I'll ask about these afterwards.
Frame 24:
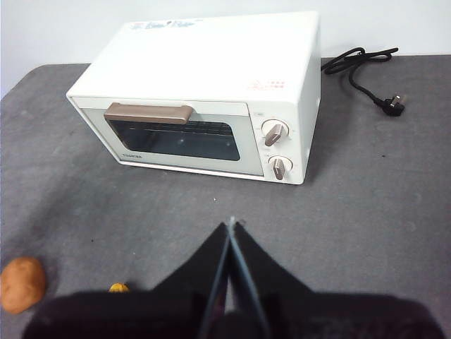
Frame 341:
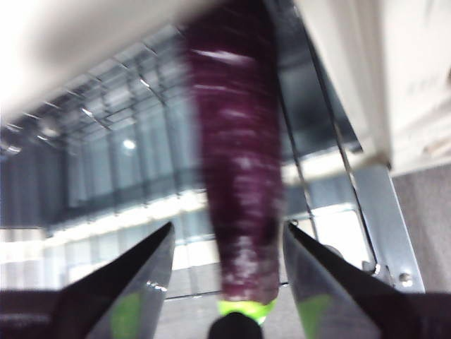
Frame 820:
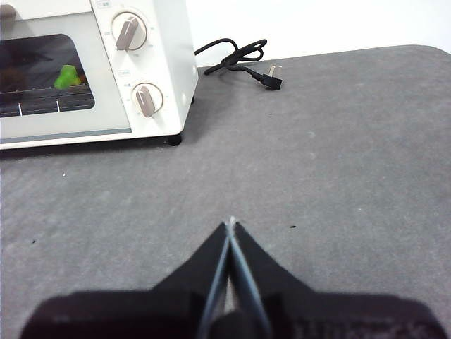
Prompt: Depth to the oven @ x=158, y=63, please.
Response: Roughly 0.353 metres from the viewpoint.

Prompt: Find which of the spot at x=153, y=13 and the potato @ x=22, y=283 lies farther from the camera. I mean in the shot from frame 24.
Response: The spot at x=153, y=13 is the more distant one.

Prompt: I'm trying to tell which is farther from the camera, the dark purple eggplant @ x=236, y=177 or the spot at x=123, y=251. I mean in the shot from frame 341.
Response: The spot at x=123, y=251 lies farther out.

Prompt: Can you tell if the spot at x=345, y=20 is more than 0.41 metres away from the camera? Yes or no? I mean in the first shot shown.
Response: Yes.

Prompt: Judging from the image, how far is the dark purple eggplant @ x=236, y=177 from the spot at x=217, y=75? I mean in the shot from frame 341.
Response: Approximately 0.040 metres.

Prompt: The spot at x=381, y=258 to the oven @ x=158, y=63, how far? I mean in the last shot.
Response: Around 0.290 metres.

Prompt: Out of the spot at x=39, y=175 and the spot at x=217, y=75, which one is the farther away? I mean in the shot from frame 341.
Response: It would be the spot at x=39, y=175.

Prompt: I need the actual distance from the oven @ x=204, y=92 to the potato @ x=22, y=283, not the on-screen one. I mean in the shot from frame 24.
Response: 0.393 metres

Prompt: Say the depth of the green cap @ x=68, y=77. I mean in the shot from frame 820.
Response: 0.377 metres or so.

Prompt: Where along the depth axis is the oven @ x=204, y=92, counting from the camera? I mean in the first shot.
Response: Its depth is about 0.420 metres.

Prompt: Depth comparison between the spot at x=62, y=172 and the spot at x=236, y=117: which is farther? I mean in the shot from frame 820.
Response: the spot at x=236, y=117

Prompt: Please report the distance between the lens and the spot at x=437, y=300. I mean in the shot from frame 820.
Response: Close to 0.218 metres.

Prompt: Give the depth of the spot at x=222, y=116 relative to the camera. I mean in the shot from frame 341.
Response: It's 0.123 metres away.

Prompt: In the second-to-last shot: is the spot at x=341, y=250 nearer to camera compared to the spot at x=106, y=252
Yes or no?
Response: Yes.

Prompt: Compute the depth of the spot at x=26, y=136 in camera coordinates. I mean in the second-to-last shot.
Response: 0.280 metres from the camera.

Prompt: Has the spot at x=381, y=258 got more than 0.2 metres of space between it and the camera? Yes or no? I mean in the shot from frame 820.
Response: Yes.

